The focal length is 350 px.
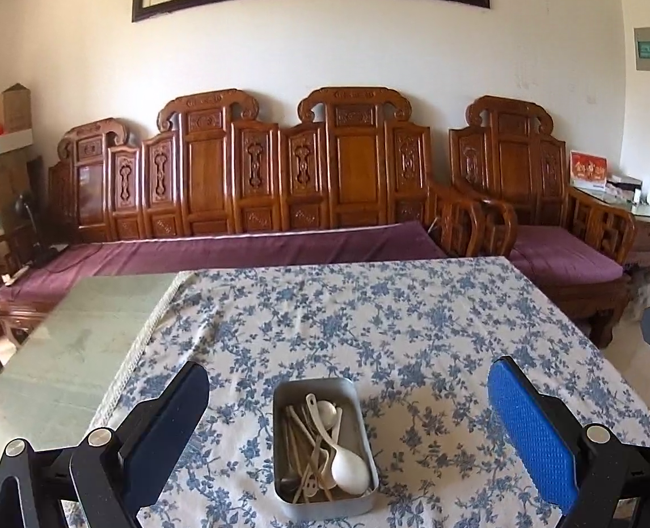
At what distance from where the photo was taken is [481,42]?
4.466 ft

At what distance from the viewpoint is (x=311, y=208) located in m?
1.588

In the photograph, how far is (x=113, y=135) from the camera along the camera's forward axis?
150.8cm

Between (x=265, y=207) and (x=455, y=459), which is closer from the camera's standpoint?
(x=455, y=459)

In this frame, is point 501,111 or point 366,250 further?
point 501,111

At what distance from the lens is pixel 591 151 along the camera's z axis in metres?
1.538

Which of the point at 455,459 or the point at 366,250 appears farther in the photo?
the point at 366,250

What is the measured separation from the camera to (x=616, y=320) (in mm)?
1159

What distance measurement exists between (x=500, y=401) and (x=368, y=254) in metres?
1.234

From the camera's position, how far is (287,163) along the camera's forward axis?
1551mm

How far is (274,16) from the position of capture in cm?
134.1

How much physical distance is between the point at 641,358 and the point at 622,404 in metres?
1.180

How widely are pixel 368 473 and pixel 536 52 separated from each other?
2005mm

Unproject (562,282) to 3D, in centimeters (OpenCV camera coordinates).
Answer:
(87.0, 6.9, 106.5)

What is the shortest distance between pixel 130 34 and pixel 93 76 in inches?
12.05

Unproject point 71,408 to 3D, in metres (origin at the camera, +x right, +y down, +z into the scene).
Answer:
(-0.482, 0.266, 0.484)

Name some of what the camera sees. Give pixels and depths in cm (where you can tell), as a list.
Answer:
- armchair [560, 253]: 120.0 cm
- tablecloth [407, 321]: 72.5 cm
- glass-topped table [84, 333]
- rectangular metal tin [294, 501]

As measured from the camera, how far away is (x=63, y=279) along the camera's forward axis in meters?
1.203
